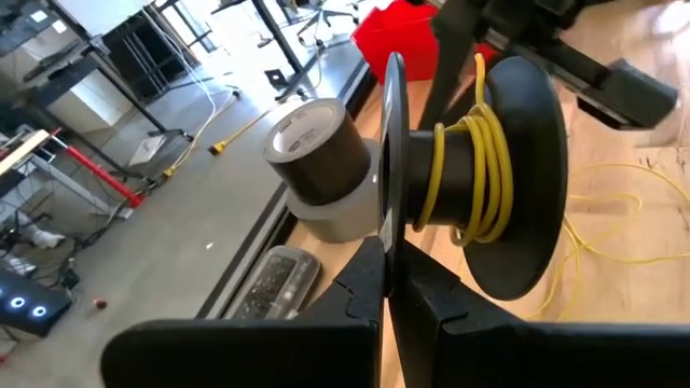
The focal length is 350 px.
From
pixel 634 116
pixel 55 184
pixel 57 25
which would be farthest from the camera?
pixel 55 184

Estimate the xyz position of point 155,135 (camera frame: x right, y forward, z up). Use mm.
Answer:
(-1810, 3264, 587)

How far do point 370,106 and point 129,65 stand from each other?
4098 millimetres

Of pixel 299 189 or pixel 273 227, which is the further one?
pixel 273 227

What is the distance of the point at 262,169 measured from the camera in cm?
230.1

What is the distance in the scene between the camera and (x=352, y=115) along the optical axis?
0.598 meters

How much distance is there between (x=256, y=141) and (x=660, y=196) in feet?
8.357

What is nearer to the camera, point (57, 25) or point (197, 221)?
point (197, 221)

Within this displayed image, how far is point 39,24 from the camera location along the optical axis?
2409mm

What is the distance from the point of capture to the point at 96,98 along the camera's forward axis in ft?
11.340

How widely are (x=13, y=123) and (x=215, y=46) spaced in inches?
84.45

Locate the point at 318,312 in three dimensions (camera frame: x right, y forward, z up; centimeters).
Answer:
(-0.5, 6.1, -2.0)

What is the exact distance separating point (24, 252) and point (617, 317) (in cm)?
384.4

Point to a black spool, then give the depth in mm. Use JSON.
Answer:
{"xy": [534, 178], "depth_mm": 94}

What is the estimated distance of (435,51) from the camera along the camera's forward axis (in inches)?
20.79

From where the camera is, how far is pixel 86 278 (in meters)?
2.325

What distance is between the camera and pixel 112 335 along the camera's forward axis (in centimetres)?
180.3

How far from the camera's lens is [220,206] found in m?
2.208
